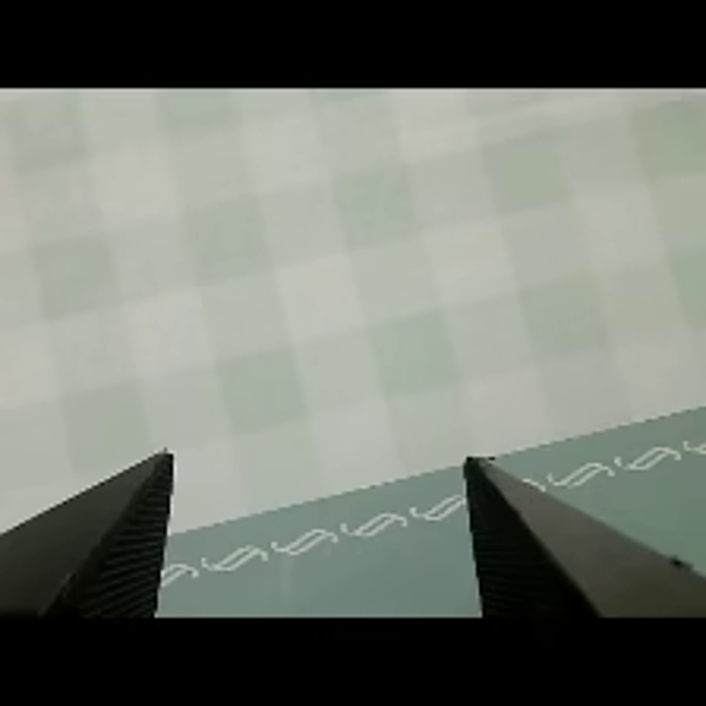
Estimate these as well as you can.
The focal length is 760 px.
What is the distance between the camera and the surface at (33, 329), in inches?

Approx. 14.7 inches.

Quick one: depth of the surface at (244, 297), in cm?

Approx. 37.6 centimetres.

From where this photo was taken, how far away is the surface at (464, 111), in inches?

Approx. 15.2 inches.

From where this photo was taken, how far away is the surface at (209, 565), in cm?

Approx. 36.3 centimetres.

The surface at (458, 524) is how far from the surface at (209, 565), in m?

Approx. 0.121 metres.

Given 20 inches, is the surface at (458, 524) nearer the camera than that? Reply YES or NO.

YES.

